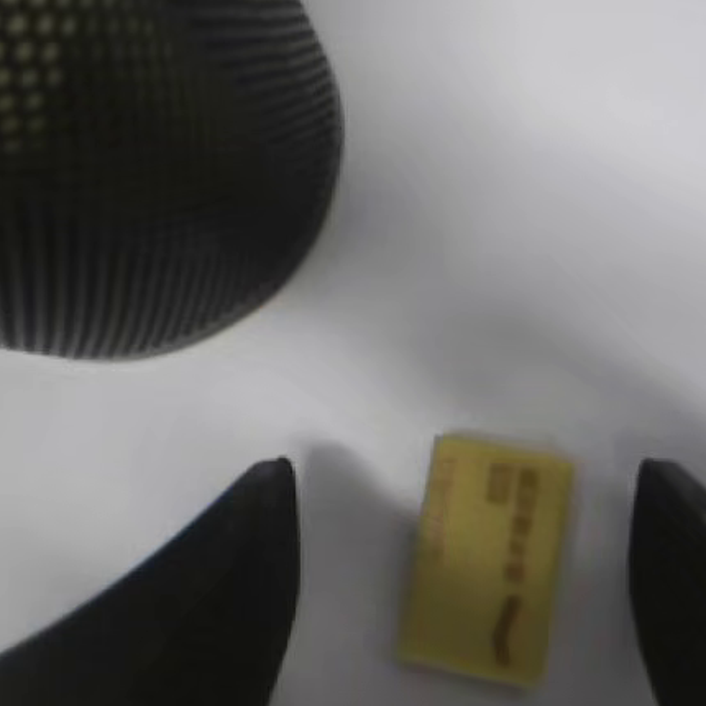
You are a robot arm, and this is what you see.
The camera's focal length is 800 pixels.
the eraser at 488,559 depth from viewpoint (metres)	0.118
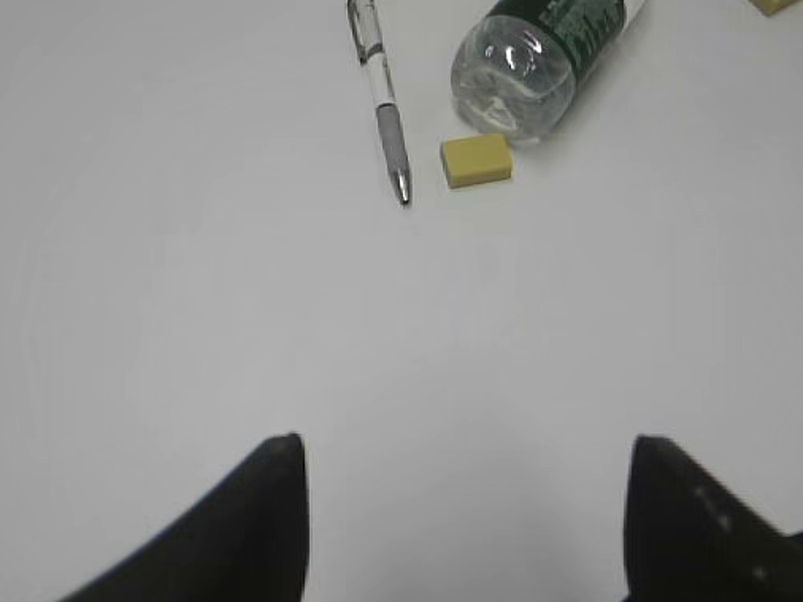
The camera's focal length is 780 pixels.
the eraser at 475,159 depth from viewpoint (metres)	0.378
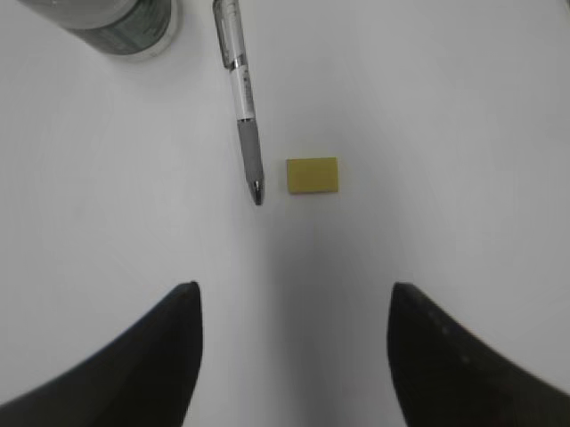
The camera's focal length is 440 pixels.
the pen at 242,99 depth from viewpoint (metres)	0.271
